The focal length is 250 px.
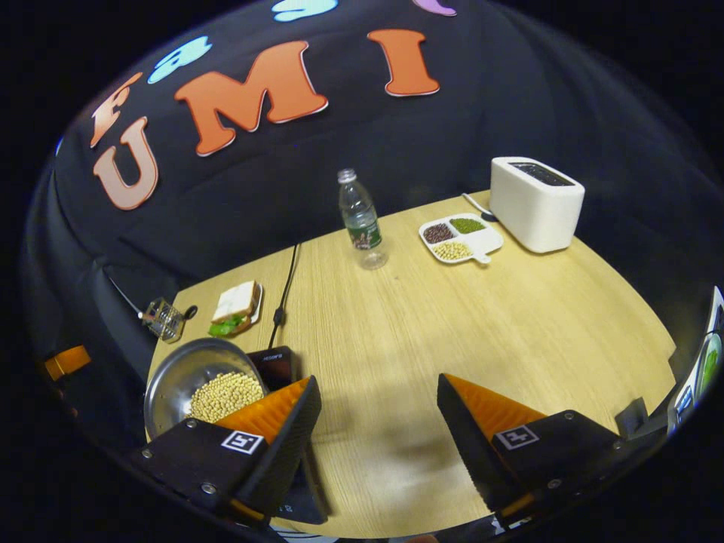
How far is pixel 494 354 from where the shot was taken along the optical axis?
0.933 feet

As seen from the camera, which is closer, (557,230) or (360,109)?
(557,230)

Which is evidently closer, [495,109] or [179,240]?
[495,109]

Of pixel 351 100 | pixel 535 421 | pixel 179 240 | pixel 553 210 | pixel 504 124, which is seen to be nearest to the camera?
pixel 535 421

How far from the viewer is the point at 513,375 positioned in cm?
25.0

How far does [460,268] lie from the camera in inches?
17.31

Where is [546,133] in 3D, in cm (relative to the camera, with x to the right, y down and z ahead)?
(61.2, -53.9, 49.8)

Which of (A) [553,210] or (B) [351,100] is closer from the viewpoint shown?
(A) [553,210]

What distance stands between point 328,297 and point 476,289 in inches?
11.14

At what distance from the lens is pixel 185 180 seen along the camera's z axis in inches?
19.49

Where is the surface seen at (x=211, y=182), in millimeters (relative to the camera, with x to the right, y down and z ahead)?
(-416, -277, 525)

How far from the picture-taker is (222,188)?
54.6cm

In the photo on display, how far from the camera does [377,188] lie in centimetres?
63.6

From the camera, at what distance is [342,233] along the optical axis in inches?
26.28

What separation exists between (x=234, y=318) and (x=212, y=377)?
0.159 m

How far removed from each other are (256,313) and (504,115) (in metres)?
0.898

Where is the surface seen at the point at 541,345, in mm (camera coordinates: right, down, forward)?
(263, 122, 265)

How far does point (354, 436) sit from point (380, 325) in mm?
206

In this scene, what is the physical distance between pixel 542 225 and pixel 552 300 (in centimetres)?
15.6

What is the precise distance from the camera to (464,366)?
11.31 inches

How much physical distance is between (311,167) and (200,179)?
1.049ft

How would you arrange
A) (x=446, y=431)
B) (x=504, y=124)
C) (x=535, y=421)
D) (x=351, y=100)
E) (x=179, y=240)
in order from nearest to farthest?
(x=535, y=421) < (x=446, y=431) < (x=351, y=100) < (x=504, y=124) < (x=179, y=240)

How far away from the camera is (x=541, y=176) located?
1.139 feet
